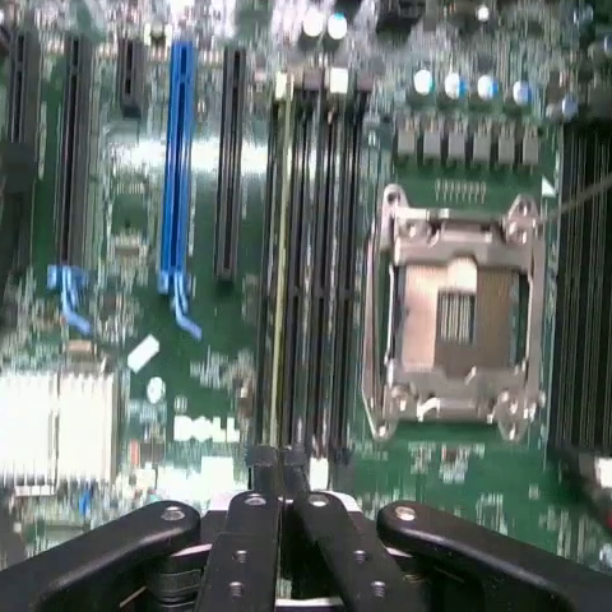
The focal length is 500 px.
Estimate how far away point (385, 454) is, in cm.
20.7
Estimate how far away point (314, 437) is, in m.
0.201
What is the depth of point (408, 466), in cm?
20.8
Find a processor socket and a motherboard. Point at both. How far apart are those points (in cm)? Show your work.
Processor socket: at (463, 273), depth ~ 20.5 cm
Motherboard: at (214, 230), depth ~ 20.2 cm
Offset across the image ~ 10.3 cm
Depth offset = 20.5 - 20.2 = 0.3 cm
Distance = sqrt(offset across the image**2 + depth offset**2) = sqrt(10.3**2 + 0.3**2) = 10.3 cm
